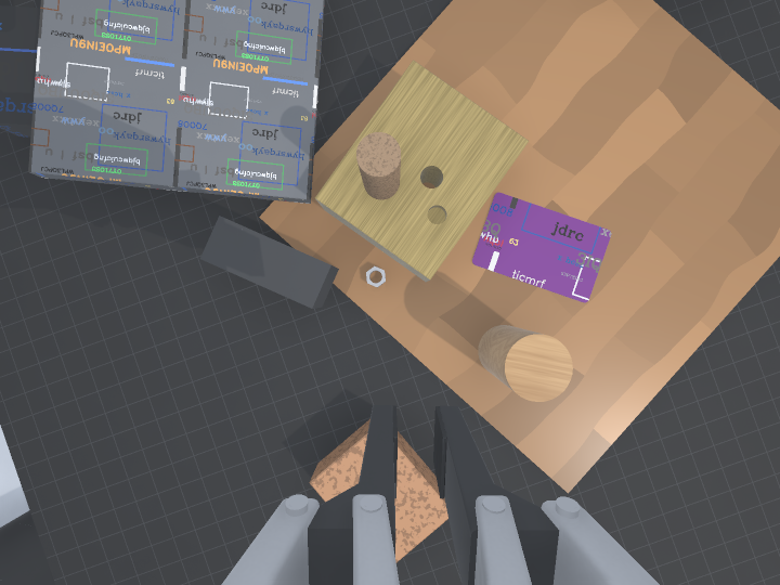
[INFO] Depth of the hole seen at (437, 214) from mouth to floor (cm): 0.6 centimetres
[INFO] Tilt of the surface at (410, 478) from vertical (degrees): 90°
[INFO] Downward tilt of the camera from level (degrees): 89°
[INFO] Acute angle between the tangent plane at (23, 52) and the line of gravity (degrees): 90°
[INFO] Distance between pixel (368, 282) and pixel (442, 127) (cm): 11.0 centimetres
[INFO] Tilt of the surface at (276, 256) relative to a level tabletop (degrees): 0°
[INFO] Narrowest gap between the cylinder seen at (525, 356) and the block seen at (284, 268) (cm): 11.1 centimetres
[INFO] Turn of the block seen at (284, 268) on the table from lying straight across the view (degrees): 24°
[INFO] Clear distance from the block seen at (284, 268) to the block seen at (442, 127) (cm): 2.8 centimetres
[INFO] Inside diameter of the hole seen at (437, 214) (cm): 1.2 centimetres
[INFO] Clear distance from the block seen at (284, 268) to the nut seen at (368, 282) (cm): 2.0 centimetres
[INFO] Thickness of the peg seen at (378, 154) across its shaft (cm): 2.2 centimetres
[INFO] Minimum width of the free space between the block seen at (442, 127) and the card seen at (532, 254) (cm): 0.4 centimetres
